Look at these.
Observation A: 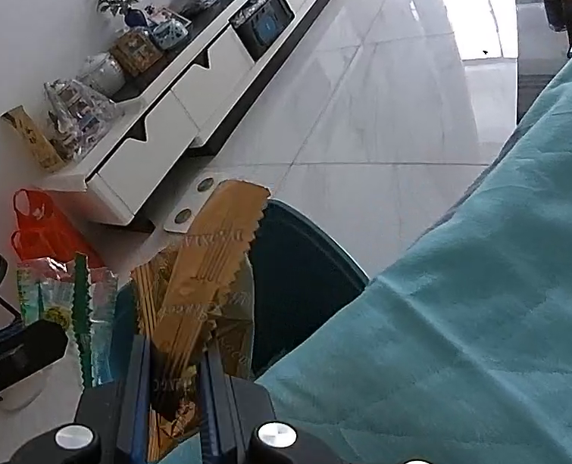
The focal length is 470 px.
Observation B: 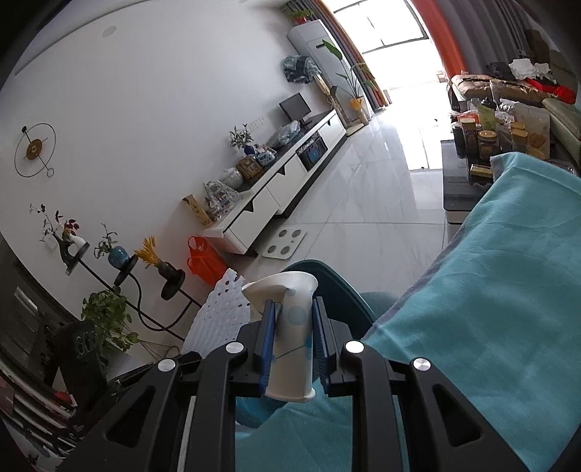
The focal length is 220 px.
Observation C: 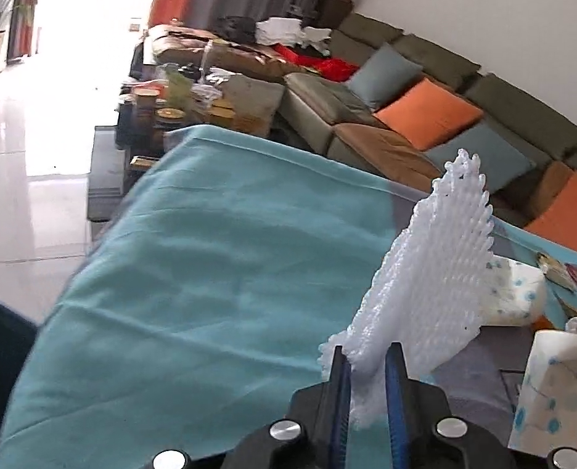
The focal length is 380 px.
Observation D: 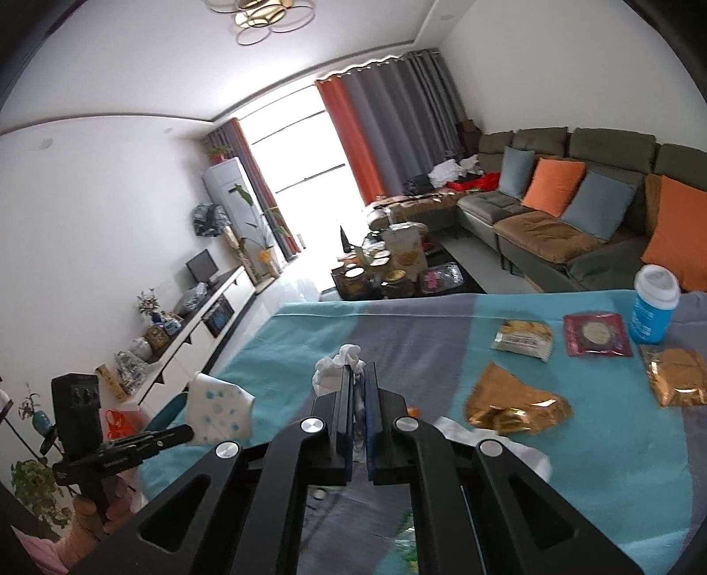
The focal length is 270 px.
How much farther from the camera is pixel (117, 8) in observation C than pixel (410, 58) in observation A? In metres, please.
1.25 metres
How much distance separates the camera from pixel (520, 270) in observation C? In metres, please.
0.28 metres
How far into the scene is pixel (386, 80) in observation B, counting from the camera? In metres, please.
2.54 metres
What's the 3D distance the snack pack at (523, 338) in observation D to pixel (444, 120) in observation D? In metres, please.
3.77 metres
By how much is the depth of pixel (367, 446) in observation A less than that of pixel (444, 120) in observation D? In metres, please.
2.72 metres
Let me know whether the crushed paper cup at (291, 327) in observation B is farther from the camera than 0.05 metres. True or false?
true
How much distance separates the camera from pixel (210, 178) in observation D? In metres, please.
2.96 metres
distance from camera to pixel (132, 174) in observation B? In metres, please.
1.27 metres
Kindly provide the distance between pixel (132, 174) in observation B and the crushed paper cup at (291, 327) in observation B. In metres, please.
1.77 metres
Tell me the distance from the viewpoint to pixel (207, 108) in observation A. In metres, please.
1.76 metres
